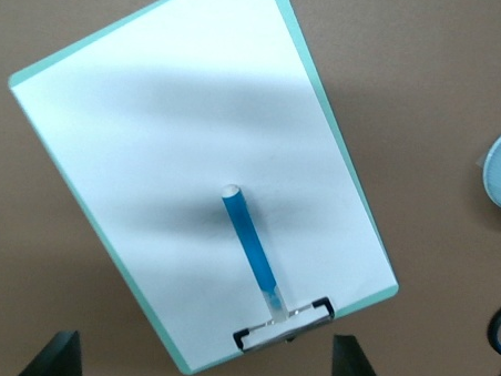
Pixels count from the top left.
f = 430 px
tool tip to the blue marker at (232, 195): 193 millimeters
